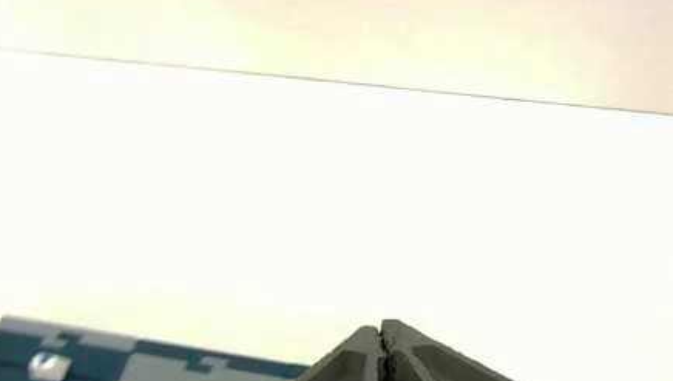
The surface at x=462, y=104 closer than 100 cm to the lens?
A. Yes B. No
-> A.
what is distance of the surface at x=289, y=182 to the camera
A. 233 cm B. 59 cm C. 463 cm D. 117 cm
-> B.
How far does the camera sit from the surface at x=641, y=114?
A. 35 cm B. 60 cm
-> B.
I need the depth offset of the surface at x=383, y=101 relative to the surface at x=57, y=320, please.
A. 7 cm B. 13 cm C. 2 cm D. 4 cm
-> B.
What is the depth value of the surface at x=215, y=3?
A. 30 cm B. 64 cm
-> B.
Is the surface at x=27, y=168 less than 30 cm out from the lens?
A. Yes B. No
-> B.
